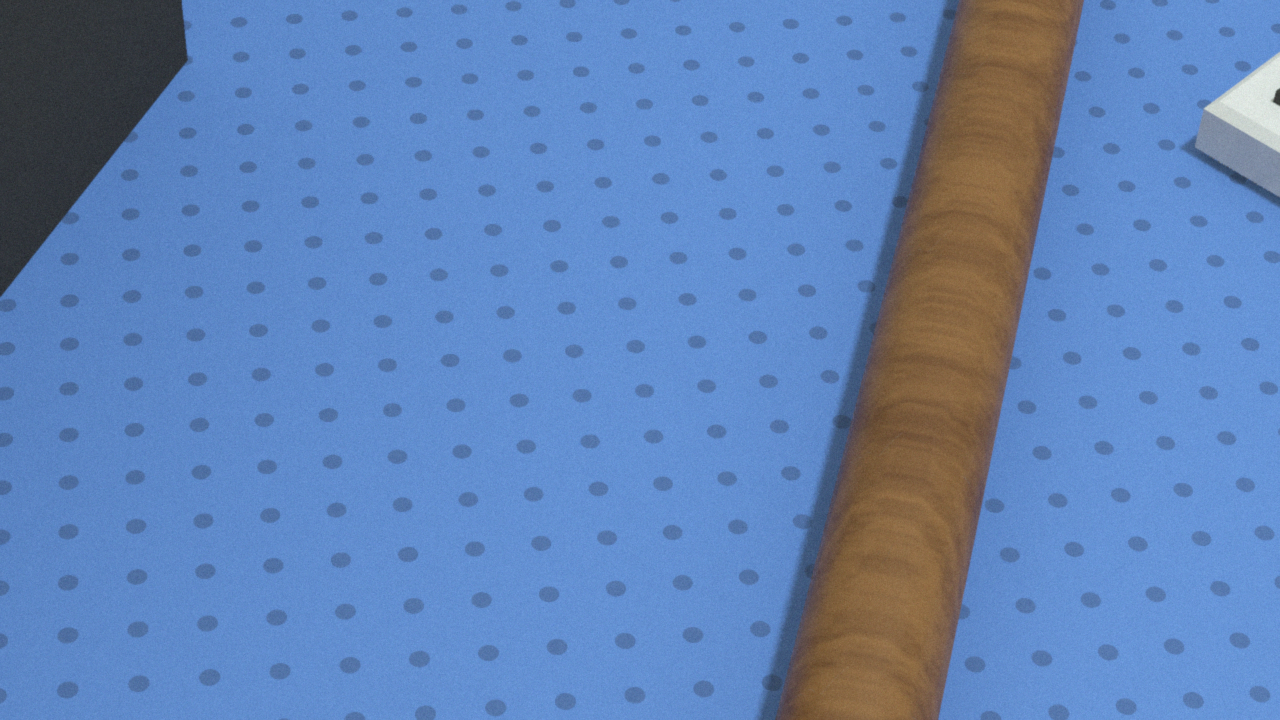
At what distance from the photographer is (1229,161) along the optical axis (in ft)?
1.800

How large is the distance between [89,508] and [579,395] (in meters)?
0.090

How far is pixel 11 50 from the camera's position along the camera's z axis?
49.1 cm

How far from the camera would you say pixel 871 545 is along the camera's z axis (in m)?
0.445

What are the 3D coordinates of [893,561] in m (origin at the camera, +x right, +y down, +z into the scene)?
(0.041, 0.032, 0.442)

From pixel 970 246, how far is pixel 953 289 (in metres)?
0.012

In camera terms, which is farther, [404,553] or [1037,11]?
[1037,11]

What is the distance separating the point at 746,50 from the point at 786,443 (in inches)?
4.41

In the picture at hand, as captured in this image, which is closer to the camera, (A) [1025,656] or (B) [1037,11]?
(A) [1025,656]

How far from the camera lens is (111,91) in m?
0.534

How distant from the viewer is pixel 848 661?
1.402 ft

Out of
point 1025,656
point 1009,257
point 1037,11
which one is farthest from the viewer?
point 1037,11

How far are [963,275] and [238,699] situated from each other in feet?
0.484

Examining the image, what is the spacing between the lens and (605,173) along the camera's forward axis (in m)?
0.544

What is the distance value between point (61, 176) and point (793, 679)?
183 mm

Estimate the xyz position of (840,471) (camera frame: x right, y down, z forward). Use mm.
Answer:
(34, 19, 469)

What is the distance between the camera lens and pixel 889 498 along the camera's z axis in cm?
45.2

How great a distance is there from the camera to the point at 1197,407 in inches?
19.87

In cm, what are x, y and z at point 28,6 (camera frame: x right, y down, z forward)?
(-10.9, -6.3, 49.2)

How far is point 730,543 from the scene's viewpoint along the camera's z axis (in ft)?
1.566

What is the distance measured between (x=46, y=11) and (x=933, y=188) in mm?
165

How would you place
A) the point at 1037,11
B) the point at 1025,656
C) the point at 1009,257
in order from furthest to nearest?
the point at 1037,11
the point at 1009,257
the point at 1025,656
